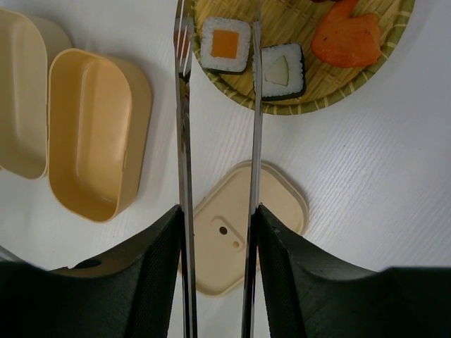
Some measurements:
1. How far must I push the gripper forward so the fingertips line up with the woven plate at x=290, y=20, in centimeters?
16.7 centimeters
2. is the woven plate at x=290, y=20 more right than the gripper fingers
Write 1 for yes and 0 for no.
1
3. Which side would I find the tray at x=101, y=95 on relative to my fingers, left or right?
left
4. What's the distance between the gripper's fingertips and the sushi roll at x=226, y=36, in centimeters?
15.1 centimeters
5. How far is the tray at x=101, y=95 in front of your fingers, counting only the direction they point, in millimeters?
190 millimeters
